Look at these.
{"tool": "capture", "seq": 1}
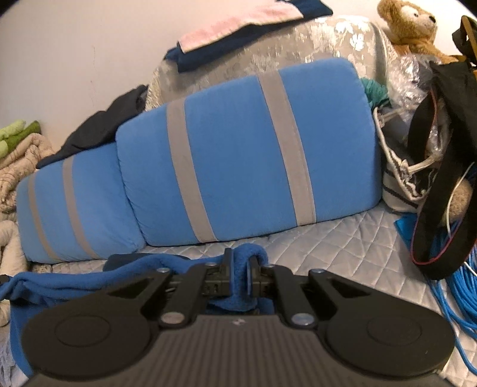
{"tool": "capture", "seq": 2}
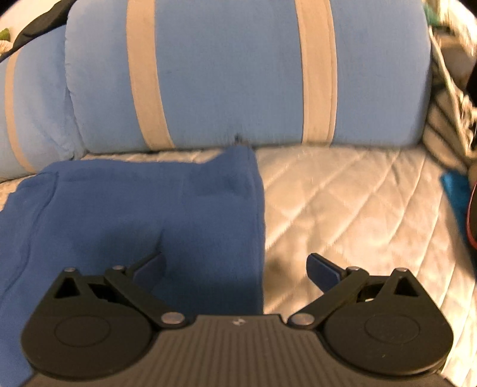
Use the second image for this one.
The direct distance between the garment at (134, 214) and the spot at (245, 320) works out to 16 centimeters.
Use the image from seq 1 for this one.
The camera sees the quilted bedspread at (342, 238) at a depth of 39 centimeters.
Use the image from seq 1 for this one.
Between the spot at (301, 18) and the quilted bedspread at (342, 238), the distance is 50 centimeters.
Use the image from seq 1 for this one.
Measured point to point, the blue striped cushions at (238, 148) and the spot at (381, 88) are 37 centimeters apart.
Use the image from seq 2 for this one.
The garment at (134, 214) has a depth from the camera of 19 centimeters.
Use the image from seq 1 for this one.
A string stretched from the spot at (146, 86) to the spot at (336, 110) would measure 51 centimeters.
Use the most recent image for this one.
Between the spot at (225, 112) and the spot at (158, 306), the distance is 24 centimeters.
